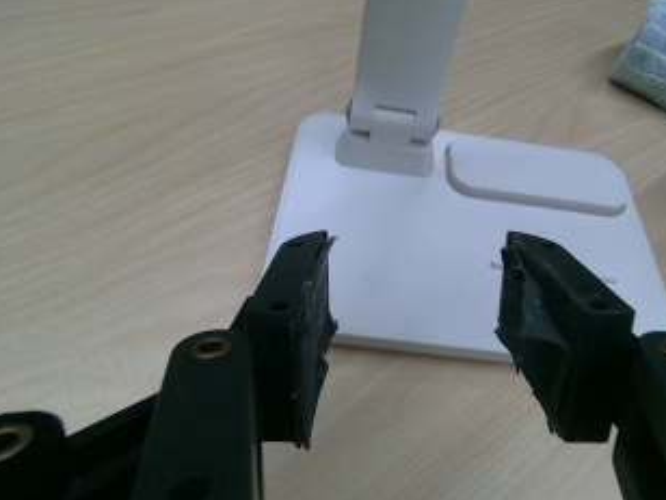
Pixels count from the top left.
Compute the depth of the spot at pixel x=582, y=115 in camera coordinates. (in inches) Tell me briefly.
The depth of the spot at pixel x=582, y=115 is 11.5 in.
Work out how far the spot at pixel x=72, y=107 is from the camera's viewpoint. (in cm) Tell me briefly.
The spot at pixel x=72, y=107 sits 25.8 cm from the camera.
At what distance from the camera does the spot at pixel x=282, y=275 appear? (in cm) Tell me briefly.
The range from the camera to the spot at pixel x=282, y=275 is 8.7 cm.
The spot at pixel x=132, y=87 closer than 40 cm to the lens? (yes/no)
Yes.
